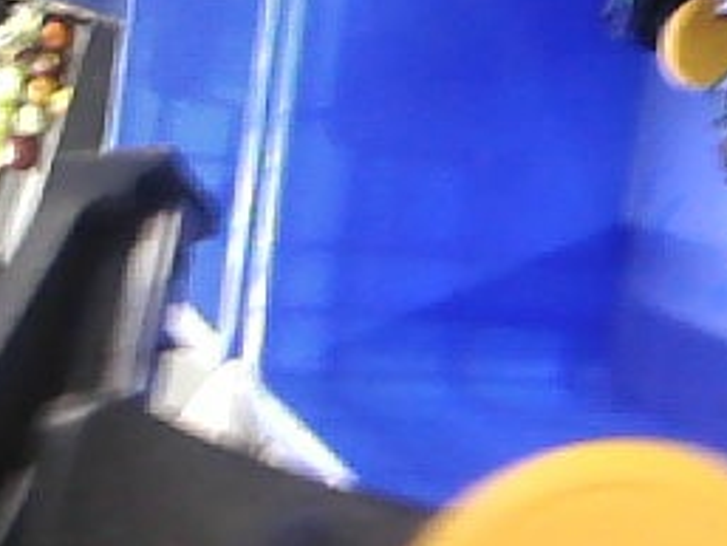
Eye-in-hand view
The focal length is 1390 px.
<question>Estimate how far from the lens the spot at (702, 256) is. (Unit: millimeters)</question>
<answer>about 544mm</answer>
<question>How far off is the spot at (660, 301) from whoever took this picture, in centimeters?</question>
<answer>about 57.0cm</answer>
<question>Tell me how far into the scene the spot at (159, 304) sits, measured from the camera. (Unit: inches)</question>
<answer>about 8.2in</answer>
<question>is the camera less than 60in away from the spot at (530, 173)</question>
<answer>yep</answer>
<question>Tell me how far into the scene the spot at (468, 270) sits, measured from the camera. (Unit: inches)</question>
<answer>about 23.4in</answer>
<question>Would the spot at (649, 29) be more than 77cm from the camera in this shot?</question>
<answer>nope</answer>
